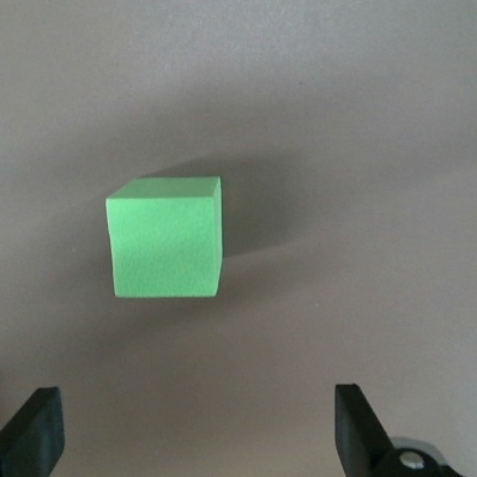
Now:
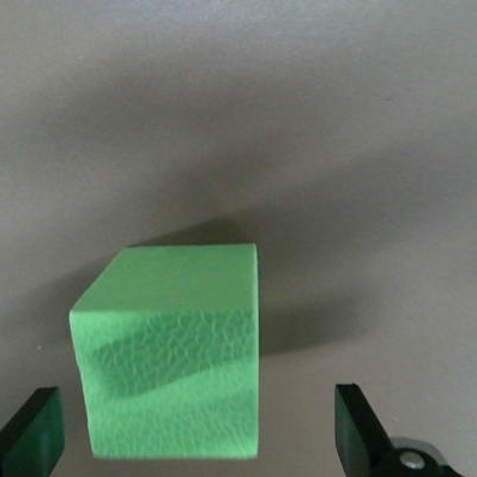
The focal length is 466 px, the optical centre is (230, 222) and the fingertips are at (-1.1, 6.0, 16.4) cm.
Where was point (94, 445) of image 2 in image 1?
[116, 288]
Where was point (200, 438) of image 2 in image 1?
[182, 282]
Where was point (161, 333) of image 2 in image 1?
[158, 212]
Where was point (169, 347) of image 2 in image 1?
[163, 221]
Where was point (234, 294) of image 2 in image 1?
[202, 193]
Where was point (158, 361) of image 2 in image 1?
[156, 230]
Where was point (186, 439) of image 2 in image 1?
[173, 283]
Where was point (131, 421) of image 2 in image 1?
[139, 271]
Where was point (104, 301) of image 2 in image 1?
[126, 195]
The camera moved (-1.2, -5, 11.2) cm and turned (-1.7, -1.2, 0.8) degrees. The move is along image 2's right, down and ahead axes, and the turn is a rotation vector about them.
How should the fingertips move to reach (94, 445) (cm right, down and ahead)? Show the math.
Same point in image 1: (116, 288)
Lens distortion: small
Corrected for the turn = (116, 288) rotated by (1.7, 1.2, -0.8) degrees = (128, 275)
Shift in y = 275 - 445 = -170 px
Pixels from centre = 275 - 222 = 53 px
Depth = (focal length * move down - pixels from centre * move ahead) / shift = (466 * (-5) - 53 * 11.2) / (-170) = (-2330 - 593.6) / (-170) = -2923.6 / (-170) = 17.2 cm
Right of the camera = (x - centre x) * depth / focal length = (94 - 230) * 17.2 / 466 = -5.0 cm
Down from the camera = (y - centre y) * depth / focal length = (445 - 222) * 17.2 / 466 = 8.2 cm
From the fingertips = (right, down, depth) - fingertips = (-5.0, 8.2, 17.2) - (-1.1, 6.0, 16.4) = (-3.9, 2.2, 0.8) cm
Would the fingertips close on that exact spot? no
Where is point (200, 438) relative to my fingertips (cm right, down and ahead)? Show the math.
Same point in image 1: (182, 282)
Lens distortion: small
Corrected for the turn = (182, 282) rotated by (1.7, 1.2, -0.8) degrees = (193, 268)
Shift in y = 268 - 438 = -170 px
Pixels from centre = 268 - 222 = 46 px
Depth = (focal length * move down - pixels from centre * move ahead) / shift = (466 * (-5) - 46 * 11.2) / (-170) = (-2330 - 515.2) / (-170) = -2845.2 / (-170) = 16.7 cm
Right of the camera = (x - centre x) * depth / focal length = (200 - 230) * 16.7 / 466 = -1.1 cm
Down from the camera = (y - centre y) * depth / focal length = (438 - 222) * 16.7 / 466 = 7.7 cm
From the fingertips = (right, down, depth) - fingertips = (-1.1, 7.7, 16.7) - (-1.1, 6.0, 16.4) = (0.0, 1.7, 0.3) cm
Would the fingertips close on that exact spot? no
